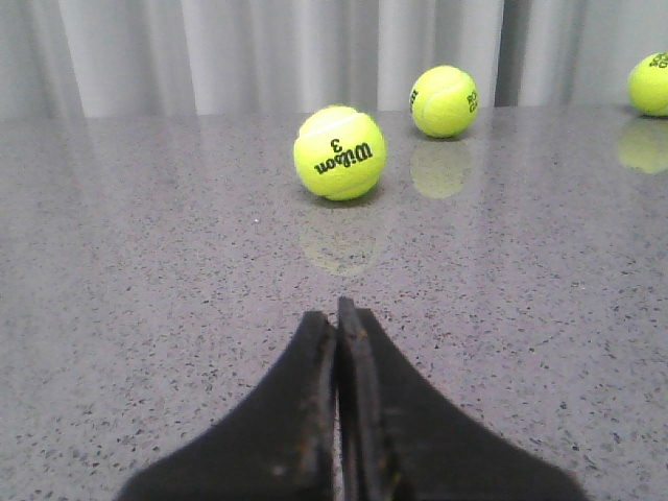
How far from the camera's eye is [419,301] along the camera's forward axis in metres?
0.25

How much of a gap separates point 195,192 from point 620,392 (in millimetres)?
303

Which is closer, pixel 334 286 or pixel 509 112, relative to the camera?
pixel 334 286

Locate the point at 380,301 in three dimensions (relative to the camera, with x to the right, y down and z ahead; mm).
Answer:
(23, 35, 253)

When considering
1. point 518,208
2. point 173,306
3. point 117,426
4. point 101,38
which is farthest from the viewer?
point 101,38

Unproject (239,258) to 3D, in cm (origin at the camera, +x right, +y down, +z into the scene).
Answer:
(-5.5, 1.7, 29.6)

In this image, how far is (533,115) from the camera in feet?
1.86

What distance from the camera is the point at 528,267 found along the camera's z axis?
0.906 feet

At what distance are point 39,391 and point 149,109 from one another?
0.48 metres

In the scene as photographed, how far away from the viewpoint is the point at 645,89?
511 mm

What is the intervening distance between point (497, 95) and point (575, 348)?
18.21 inches

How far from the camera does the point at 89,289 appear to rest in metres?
0.27

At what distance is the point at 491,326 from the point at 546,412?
0.05 m

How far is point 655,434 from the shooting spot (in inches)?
6.94

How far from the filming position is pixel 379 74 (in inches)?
23.33

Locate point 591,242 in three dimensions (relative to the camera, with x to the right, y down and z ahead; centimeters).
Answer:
(14.9, 0.8, 30.1)

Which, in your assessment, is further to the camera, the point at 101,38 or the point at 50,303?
the point at 101,38

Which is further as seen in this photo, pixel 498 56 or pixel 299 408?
pixel 498 56

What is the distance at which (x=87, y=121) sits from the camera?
0.61m

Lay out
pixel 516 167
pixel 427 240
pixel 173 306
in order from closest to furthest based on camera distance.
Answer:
pixel 173 306 → pixel 427 240 → pixel 516 167

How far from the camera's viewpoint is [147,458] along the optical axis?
176 millimetres

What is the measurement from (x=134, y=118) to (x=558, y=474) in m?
0.64

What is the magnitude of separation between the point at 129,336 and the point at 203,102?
417mm
